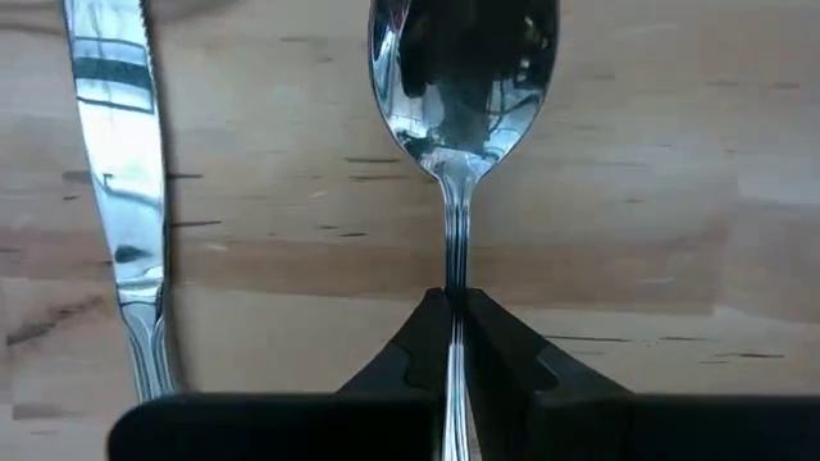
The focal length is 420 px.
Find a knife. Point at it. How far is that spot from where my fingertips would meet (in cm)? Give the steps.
Where the fingertips would meet: pixel (452, 304), depth ≈ 10.9 cm
Knife: pixel (118, 192), depth ≈ 11.2 cm
Forward = object depth - fingertip depth = 11.2 - 10.9 = 0.3 cm
Right of the fingertips ≈ -9.0 cm
Down from the fingertips ≈ -3.0 cm
Total distance = sqrt(forward^2 + right^2 + down^2) = sqrt(0.3^2 + (-9.0)^2 + (-3.0)^2) = 9.5 cm
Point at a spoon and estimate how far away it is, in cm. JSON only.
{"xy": [463, 77], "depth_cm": 8.9}
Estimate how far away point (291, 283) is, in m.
0.120
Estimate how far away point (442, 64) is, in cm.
8.8
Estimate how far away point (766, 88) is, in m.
0.115
